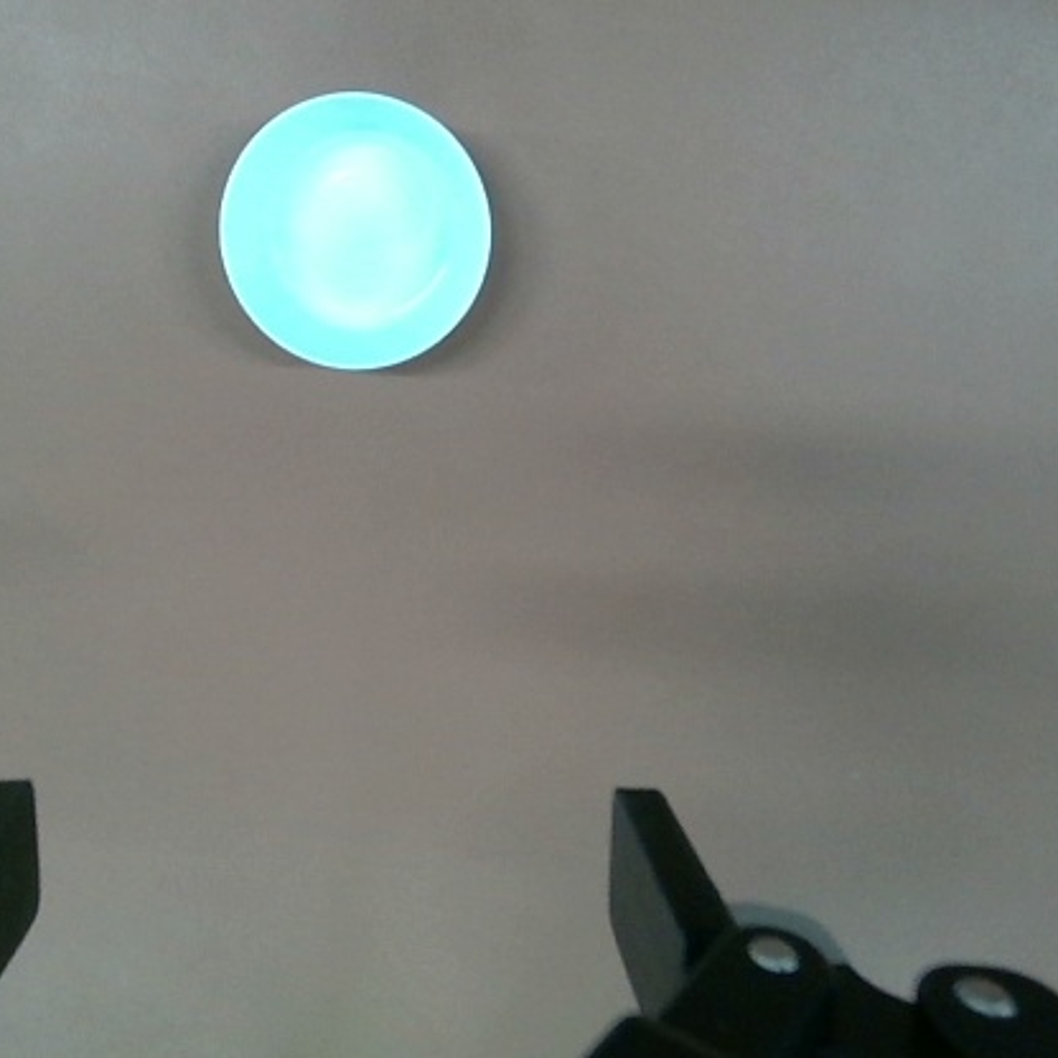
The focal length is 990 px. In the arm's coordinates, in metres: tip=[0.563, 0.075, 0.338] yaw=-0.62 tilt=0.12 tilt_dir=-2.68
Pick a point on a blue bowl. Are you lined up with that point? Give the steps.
Blue bowl: pixel (354, 204)
Spot straight below the gripper: (407, 424)
Error right in the image: about -0.024 m
Error up in the image: about 0.107 m
Image right, in the arm's axes = (cos(yaw), sin(yaw)) = (cos(-0.62), sin(-0.62)) = (0.814, -0.581)
Image up, in the arm's axes = (-sin(yaw), cos(yaw)) = (0.581, 0.814)
Move = error right * image right + error up * image up = -0.024 * (0.814, -0.581) + 0.107 * (0.581, 0.814) = (0.043, 0.101) m
Goal = tip + move = (0.563, 0.075) + (0.043, 0.101) = (0.606, 0.176) m
Length of the move = sqrt(0.043^2 + 0.101^2) = 0.110 m
Lined up (within 0.02 m)? 0.110 >= 0.02, so no
